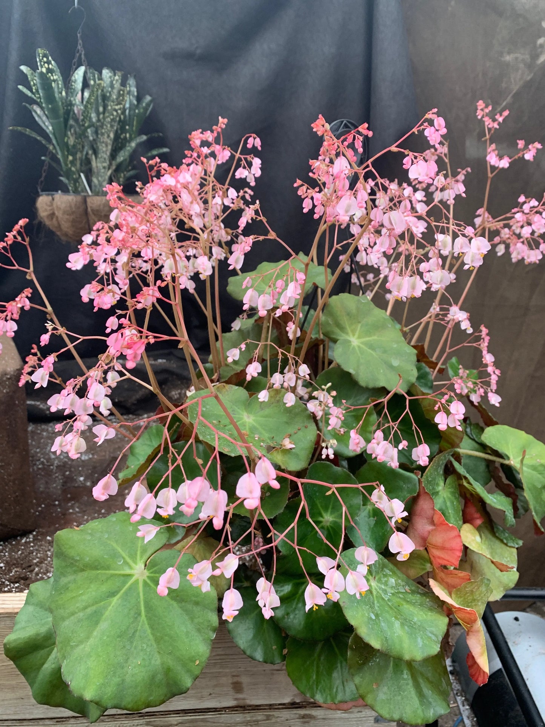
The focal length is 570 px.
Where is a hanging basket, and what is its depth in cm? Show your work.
Position in the image: (73, 213)
Opposite edges: (38, 214), (140, 199)
Apparent size = √((140 − 38)² + (214 − 199)²) = 103 px
Actual size ≈ 20.7 cm
Distance from the camera = focal length × actual size / apparent size = 570 × 20.7 / 103 = 114.6 cm
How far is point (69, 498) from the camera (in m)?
1.223
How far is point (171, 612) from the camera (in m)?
0.655
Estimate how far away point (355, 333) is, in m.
0.871
